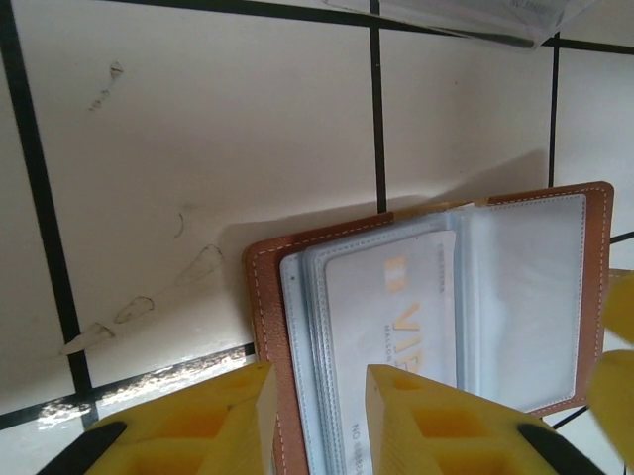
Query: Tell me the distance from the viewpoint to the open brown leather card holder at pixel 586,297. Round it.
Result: 17 cm
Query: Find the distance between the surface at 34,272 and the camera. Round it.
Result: 9 cm
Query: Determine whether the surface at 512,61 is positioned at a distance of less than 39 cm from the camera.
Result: yes
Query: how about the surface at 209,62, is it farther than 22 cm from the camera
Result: no
